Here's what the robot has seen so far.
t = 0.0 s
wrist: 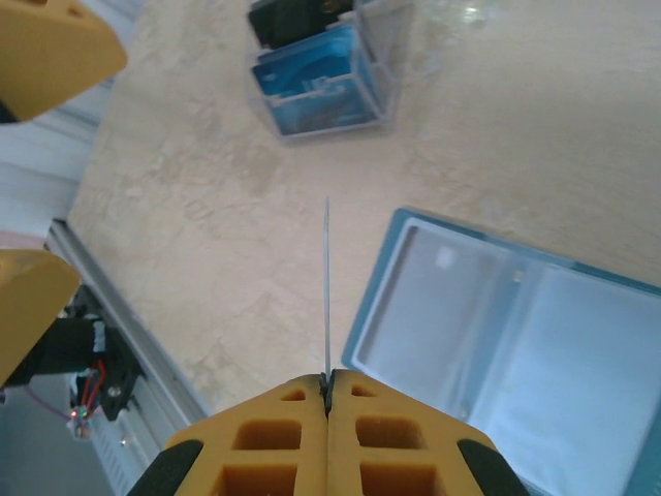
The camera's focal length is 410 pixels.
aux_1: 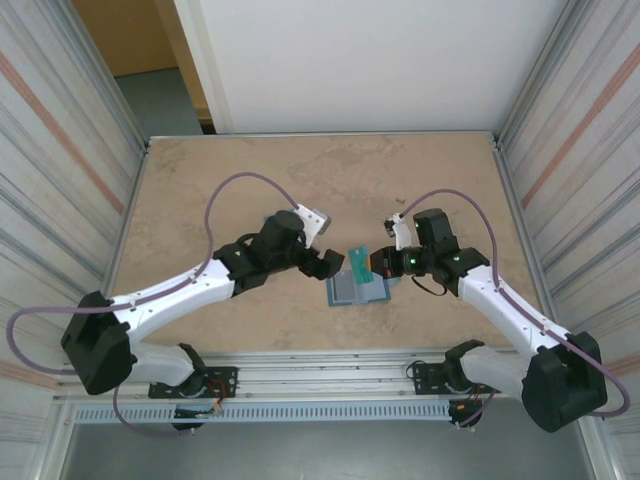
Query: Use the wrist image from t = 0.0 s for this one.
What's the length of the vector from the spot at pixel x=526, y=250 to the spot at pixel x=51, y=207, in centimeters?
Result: 74.3 cm
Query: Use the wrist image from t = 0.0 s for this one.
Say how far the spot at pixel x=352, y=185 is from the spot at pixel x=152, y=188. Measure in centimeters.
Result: 29.4 cm
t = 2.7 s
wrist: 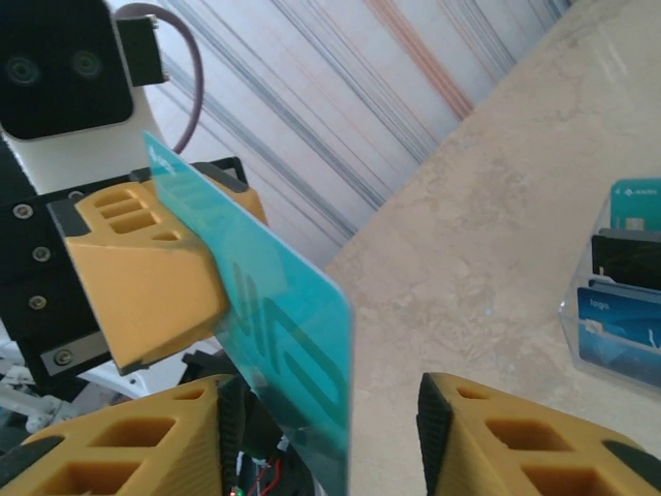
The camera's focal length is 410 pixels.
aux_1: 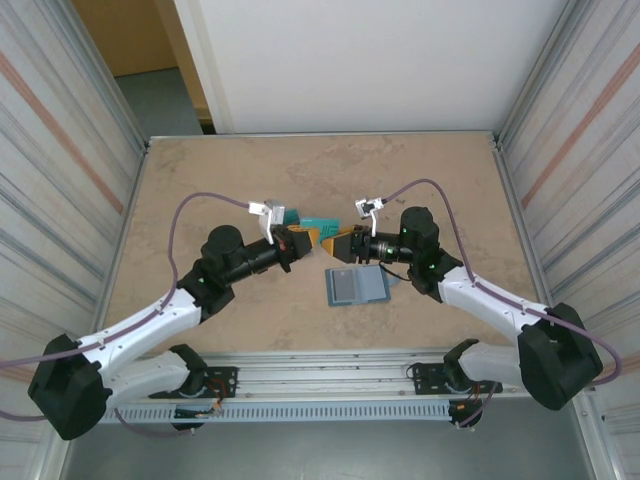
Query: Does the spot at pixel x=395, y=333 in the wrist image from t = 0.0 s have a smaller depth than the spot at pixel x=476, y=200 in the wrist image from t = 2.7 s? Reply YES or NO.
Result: YES
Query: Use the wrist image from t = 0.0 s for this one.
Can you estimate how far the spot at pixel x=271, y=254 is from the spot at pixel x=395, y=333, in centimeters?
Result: 13.0 cm
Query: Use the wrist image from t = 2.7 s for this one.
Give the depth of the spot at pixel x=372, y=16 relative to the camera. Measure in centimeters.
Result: 64.0 cm
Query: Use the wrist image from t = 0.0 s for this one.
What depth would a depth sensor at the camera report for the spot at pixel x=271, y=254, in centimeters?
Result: 32.3 cm
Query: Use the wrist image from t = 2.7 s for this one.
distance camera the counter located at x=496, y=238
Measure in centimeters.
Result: 44.3 cm
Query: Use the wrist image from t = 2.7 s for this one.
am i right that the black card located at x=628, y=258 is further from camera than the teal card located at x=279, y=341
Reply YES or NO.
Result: YES
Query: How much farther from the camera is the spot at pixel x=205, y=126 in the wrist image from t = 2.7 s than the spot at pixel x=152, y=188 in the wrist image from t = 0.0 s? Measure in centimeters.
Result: 17.5 cm
